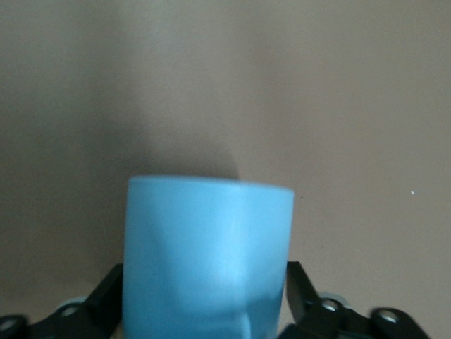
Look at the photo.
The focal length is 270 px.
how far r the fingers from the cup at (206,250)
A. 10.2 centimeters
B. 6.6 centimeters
B
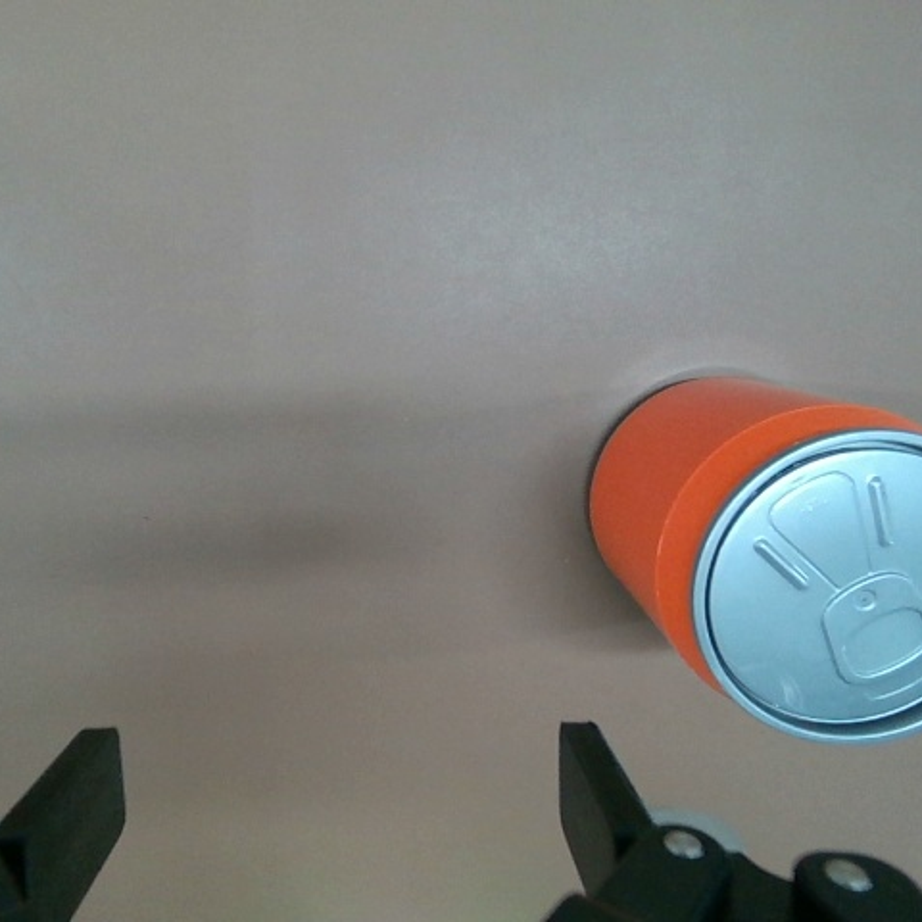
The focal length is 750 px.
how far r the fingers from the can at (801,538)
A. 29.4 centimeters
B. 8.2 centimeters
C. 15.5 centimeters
A
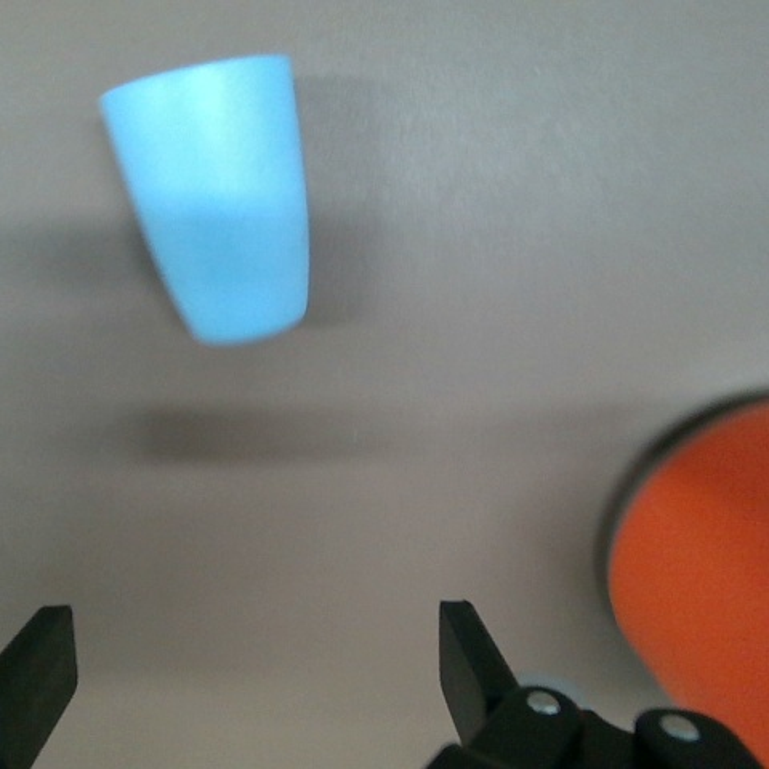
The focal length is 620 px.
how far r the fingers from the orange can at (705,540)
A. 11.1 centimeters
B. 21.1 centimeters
B
